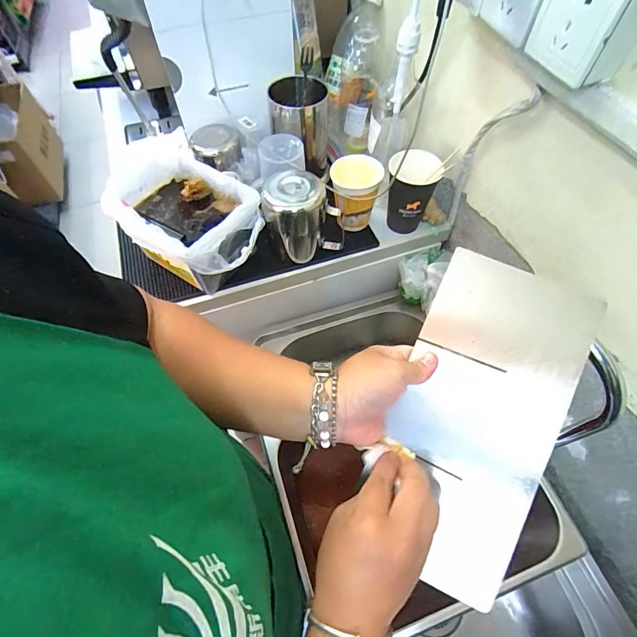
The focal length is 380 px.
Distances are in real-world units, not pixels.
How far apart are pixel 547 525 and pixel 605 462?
0.180m

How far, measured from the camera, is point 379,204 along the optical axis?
2.418 ft

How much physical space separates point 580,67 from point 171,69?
0.575 m

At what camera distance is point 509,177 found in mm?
558

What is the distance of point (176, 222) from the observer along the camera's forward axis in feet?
1.982

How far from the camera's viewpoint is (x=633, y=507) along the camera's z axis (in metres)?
0.512

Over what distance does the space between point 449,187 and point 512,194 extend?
16.4 cm

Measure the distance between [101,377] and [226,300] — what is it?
0.463 meters

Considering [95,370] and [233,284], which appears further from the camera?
[233,284]

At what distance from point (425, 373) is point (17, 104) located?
2.710 metres

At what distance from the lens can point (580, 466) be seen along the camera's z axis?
59.3cm

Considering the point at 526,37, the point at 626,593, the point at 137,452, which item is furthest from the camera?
the point at 626,593

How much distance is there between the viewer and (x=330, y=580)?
264 millimetres

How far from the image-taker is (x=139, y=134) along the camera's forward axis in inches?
32.67

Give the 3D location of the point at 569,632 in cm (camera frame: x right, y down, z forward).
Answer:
(35.7, 44.8, 53.6)

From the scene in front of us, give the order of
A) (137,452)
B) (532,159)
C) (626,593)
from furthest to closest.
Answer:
(626,593) > (532,159) > (137,452)

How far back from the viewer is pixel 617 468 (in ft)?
1.716

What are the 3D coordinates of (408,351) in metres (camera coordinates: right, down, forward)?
(0.084, 0.030, 0.350)

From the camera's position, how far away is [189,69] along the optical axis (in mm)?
646

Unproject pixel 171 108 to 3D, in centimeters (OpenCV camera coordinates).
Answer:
(-36.3, -52.0, 92.9)

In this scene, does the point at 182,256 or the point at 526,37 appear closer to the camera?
the point at 526,37

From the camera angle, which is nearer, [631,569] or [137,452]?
[137,452]

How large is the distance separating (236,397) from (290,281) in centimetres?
38.8
